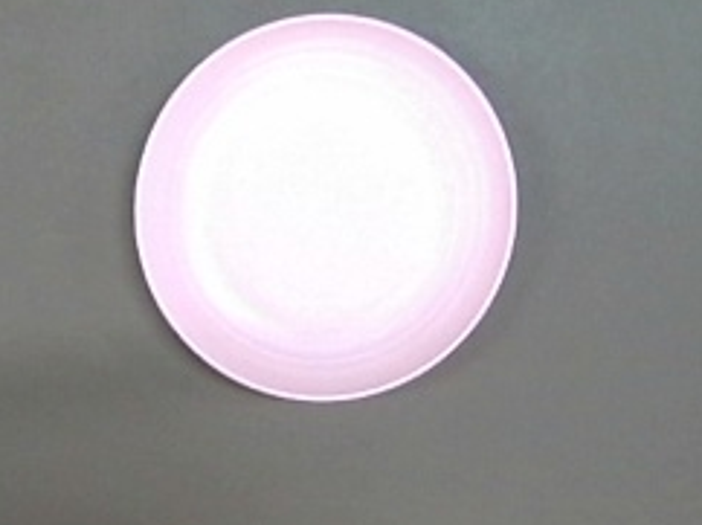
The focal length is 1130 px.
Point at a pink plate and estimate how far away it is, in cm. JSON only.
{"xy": [329, 189], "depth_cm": 59.1}
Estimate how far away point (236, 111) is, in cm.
58.1
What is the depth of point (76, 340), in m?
0.62
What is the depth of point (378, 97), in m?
0.58
